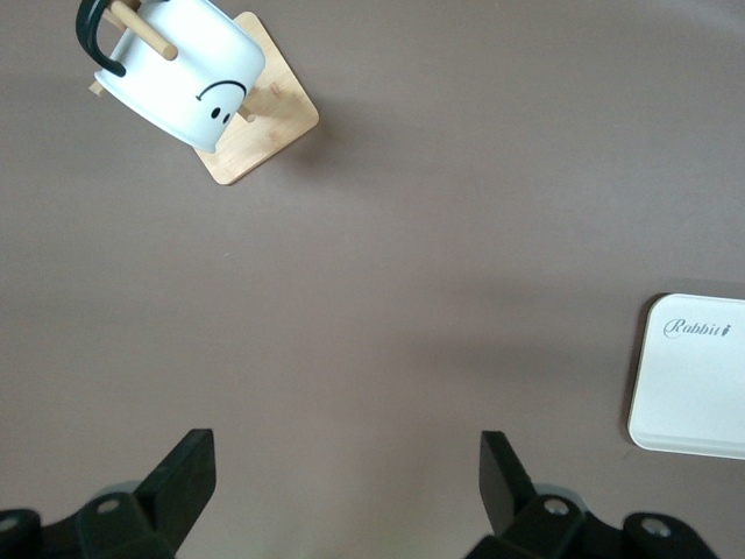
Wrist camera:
Measured from the fingertips in the gripper frame, the black loop handle lies 171 mm to the left, 205 mm up and 134 mm forward.
